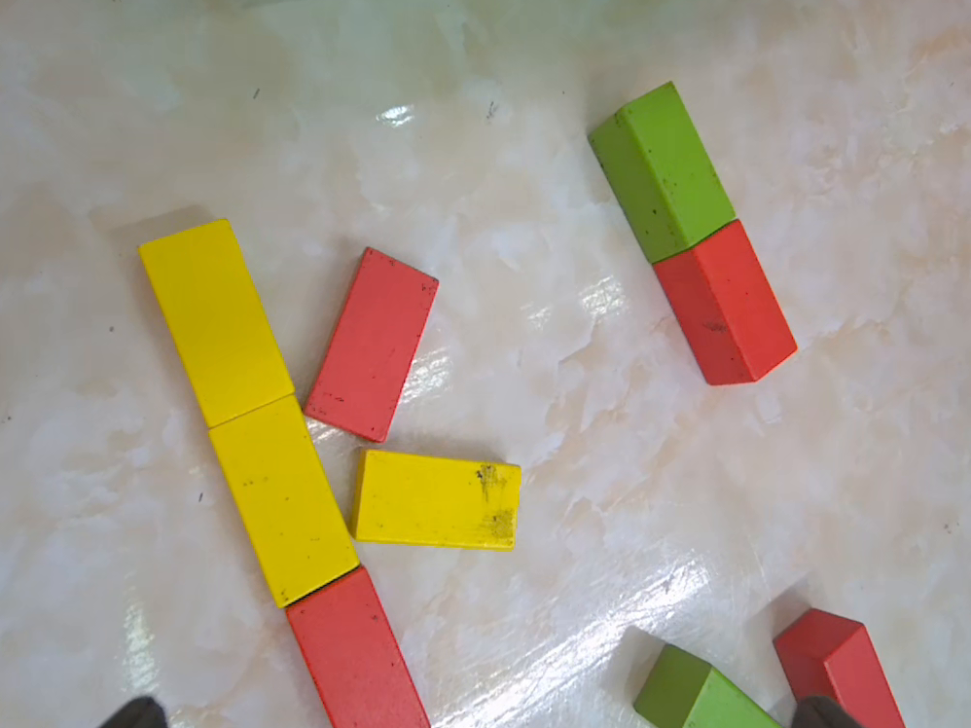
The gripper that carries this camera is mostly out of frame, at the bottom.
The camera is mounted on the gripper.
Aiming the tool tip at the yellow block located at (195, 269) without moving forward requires 9.5 cm left and 1.5 cm up.
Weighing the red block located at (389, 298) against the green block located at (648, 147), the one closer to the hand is the red block.
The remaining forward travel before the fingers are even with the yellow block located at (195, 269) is 14.2 cm.
